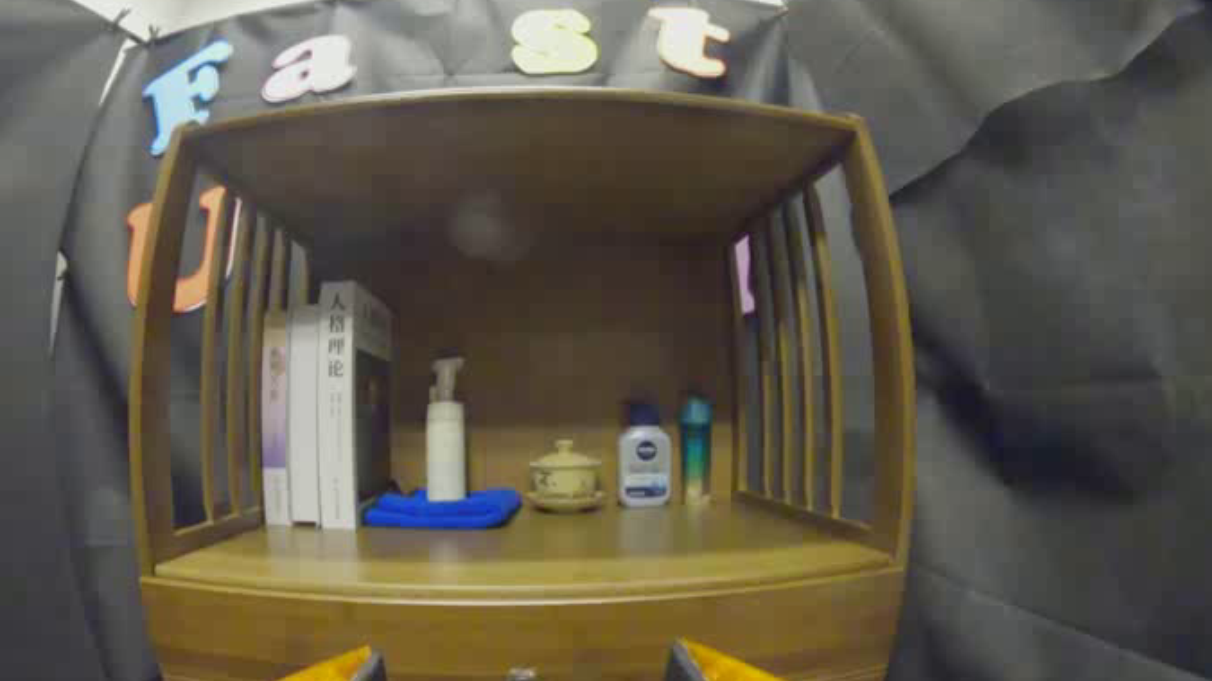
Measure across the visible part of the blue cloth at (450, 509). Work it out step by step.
Actual span ≈ 14.7 cm
Edge pixels: (368, 509), (518, 509)
Apparent span = 518 − 368 = 150 px
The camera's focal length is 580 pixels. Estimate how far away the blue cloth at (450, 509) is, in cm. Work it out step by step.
Depth = focal length × actual span ÷ apparent span = 580 × 14.7 ÷ 150 = 56.8 cm
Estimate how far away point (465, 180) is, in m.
0.505
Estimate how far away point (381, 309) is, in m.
0.640
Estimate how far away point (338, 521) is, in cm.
53.2
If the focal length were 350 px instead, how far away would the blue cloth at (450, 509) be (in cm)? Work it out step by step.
Depth = focal length × actual span ÷ apparent span = 350 × 14.7 ÷ 150 = 34.3 cm
